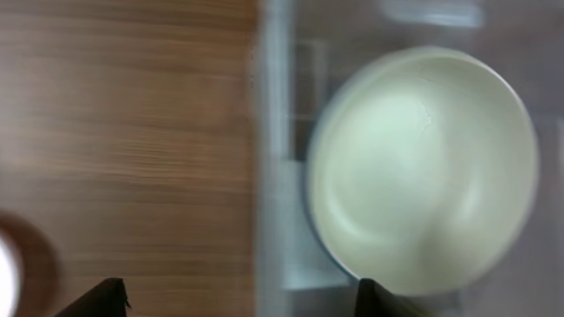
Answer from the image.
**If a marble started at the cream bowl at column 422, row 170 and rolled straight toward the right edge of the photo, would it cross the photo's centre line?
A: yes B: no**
B

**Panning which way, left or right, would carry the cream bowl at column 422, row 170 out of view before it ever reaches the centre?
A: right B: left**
B

